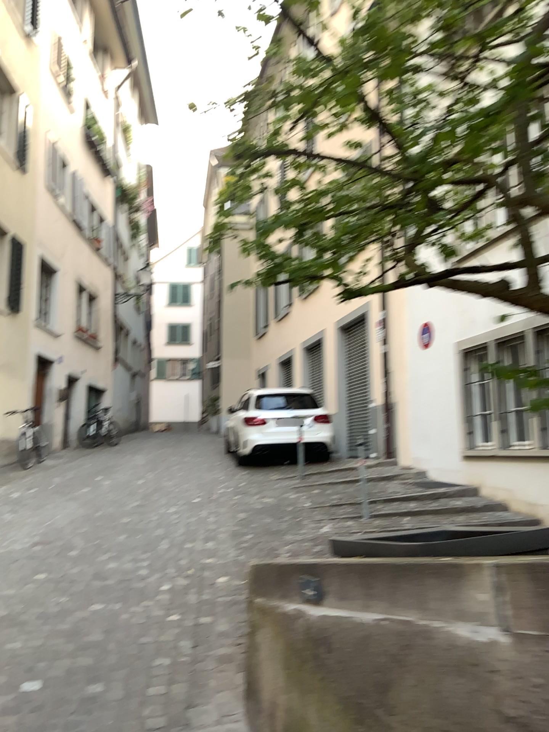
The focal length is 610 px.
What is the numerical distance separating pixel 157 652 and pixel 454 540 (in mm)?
1723

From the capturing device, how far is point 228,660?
2996 mm

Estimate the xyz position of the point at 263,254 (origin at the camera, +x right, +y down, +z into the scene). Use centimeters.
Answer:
(-5, -45, 254)

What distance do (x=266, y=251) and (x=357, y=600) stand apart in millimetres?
1371

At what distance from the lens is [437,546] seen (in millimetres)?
2227

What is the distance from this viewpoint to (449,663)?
4.87 ft

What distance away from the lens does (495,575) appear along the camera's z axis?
138 cm

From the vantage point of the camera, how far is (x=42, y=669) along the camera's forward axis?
2.96 meters

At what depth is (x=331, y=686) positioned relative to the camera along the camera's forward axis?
1956 mm

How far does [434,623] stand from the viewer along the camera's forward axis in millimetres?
1546

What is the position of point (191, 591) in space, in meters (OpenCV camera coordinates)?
(-0.55, 1.48, 3.98)

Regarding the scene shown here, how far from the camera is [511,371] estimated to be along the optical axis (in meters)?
2.23

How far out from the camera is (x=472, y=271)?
2.48 meters

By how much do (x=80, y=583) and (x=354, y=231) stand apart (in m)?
3.15

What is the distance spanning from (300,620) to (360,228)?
4.69ft

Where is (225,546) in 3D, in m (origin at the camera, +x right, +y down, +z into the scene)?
(-0.40, 1.48, 4.97)
